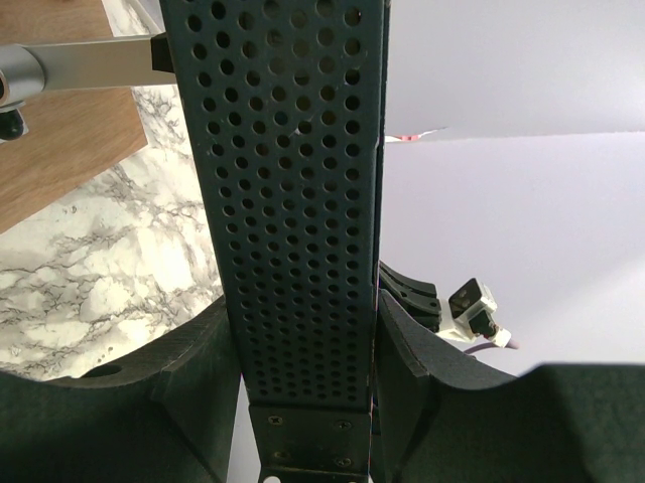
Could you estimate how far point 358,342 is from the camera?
0.380 feet

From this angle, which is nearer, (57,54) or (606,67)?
(57,54)

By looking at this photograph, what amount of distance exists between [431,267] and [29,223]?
68.3 centimetres

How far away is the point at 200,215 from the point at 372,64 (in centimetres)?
64.6

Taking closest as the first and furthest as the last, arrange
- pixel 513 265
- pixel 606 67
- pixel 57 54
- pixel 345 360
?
1. pixel 345 360
2. pixel 57 54
3. pixel 606 67
4. pixel 513 265

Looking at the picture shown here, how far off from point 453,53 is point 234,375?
68.0 cm

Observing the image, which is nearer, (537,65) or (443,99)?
(537,65)

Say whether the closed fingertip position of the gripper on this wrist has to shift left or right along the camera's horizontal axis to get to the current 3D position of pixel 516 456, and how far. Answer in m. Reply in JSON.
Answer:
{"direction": "right", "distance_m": 0.027}

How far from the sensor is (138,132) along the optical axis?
49.3cm

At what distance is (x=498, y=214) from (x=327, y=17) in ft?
2.74

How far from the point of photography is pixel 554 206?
31.84 inches

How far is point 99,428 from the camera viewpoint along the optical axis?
2.06 inches

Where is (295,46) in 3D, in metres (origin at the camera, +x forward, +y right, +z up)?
(0.077, -0.006, 0.039)

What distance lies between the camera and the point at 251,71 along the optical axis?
0.08 meters

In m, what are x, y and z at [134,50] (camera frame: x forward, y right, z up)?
(0.279, -0.137, 0.140)

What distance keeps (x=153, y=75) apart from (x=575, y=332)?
81.3cm

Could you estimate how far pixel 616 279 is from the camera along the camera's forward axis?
0.76 metres

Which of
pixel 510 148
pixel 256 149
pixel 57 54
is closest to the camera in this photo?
pixel 256 149

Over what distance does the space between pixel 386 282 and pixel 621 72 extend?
23.93 inches

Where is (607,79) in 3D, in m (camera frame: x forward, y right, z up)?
(0.675, 0.486, 0.288)

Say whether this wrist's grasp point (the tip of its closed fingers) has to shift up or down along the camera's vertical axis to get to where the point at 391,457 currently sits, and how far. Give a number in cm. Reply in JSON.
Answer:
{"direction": "down", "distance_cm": 3.1}

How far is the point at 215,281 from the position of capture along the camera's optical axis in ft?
2.42

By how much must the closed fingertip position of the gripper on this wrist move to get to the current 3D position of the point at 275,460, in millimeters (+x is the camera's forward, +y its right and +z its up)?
(1, -13, -63)

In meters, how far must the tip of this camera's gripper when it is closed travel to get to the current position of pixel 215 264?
0.62

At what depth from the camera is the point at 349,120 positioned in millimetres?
83

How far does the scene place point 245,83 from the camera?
0.08m
